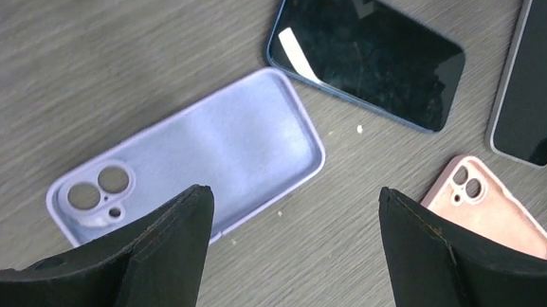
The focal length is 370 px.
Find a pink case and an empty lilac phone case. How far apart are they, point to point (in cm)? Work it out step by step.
Pink case: pixel (492, 205), depth ~ 30.4 cm
Empty lilac phone case: pixel (189, 162), depth ~ 22.3 cm
Difference in the image plane ~ 22.7 cm
Depth difference = 30.4 - 22.3 = 8.1 cm
Straight-line distance = sqrt(difference in the image plane**2 + depth difference**2) = sqrt(22.7**2 + 8.1**2) = 24.1 cm
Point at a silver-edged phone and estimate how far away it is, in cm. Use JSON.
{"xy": [541, 72], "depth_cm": 30.6}
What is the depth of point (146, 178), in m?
0.215
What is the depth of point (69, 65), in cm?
20.0
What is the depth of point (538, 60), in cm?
30.3
